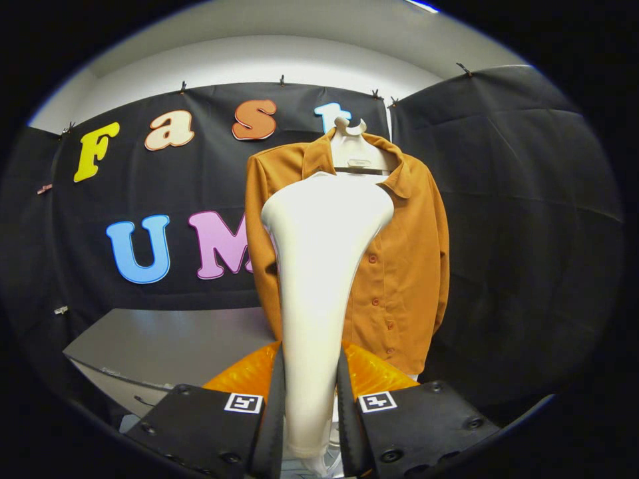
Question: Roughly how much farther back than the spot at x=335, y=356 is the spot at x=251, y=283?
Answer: 30.8in.

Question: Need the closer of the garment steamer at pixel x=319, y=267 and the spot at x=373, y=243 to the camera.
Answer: The garment steamer at pixel x=319, y=267.

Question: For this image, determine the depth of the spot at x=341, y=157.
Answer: 15.6in.

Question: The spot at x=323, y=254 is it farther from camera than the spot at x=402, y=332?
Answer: No.

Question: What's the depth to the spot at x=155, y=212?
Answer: 27.9in.

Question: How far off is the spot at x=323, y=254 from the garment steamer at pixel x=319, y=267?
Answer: 0.3in.

